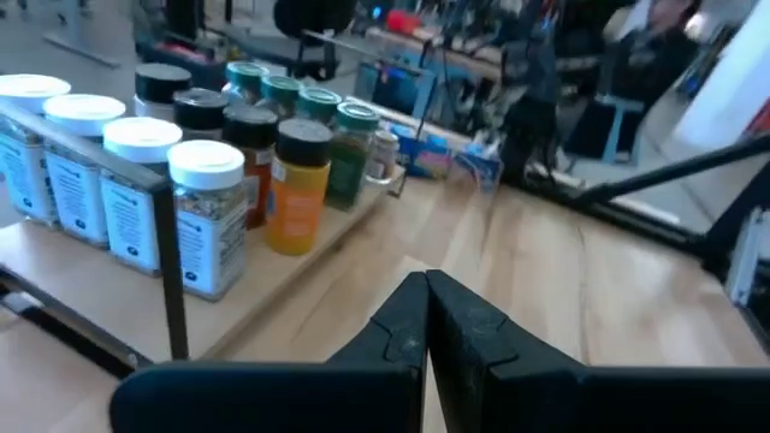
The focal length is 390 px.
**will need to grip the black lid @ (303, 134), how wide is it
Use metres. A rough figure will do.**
0.04 m, roughly.

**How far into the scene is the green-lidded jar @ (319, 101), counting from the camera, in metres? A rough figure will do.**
Maybe 0.38 m.

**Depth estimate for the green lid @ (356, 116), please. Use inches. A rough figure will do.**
Roughly 15 in from the viewpoint.

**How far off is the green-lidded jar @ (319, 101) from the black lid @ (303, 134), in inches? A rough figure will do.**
~4 in

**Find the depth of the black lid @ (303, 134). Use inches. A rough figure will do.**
Its depth is about 12 in.

